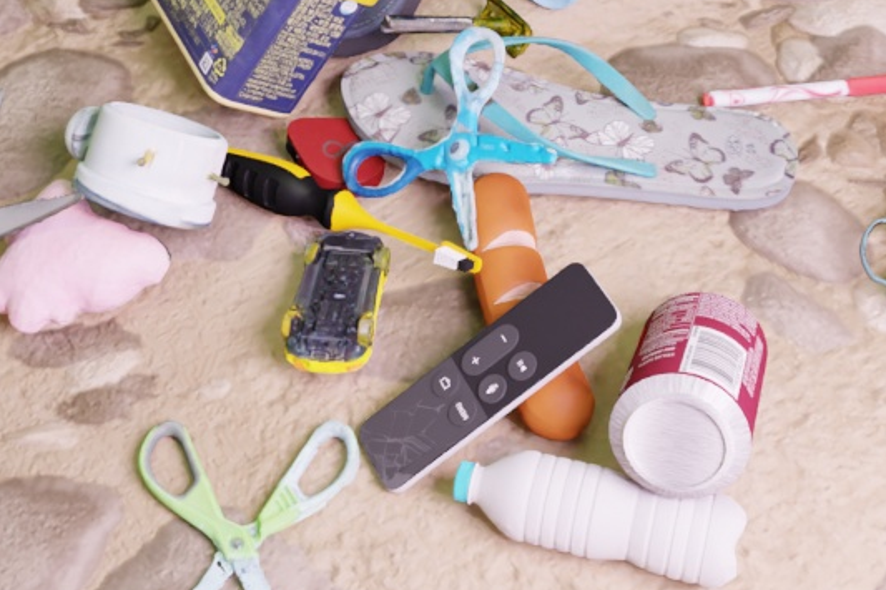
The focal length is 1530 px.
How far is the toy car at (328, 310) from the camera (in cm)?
83.0
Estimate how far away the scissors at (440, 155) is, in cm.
84.5
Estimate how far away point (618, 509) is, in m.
0.705
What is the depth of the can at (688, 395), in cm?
73.2
